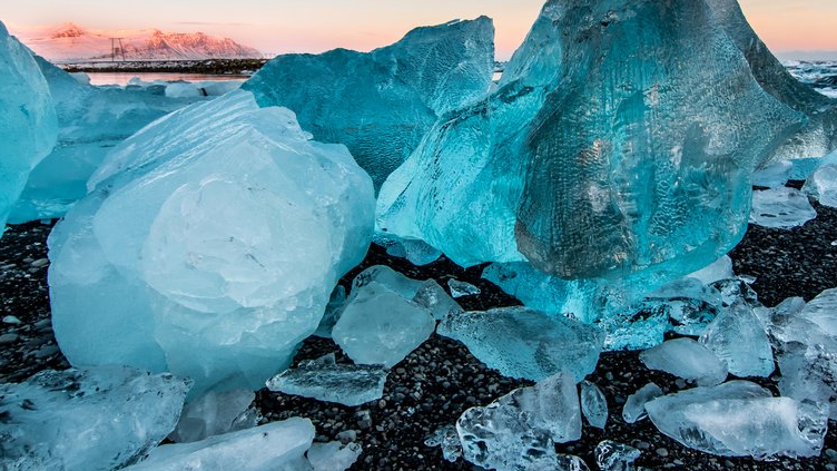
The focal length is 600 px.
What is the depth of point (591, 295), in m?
1.515
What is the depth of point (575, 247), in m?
1.372
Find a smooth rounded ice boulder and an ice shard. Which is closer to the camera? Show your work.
Smooth rounded ice boulder: at (207, 246), depth ≈ 125.3 cm
Ice shard: at (612, 127), depth ≈ 144.1 cm
Compare the depths: 125.3 < 144.1
Closer to the camera: smooth rounded ice boulder
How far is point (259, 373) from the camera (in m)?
1.294
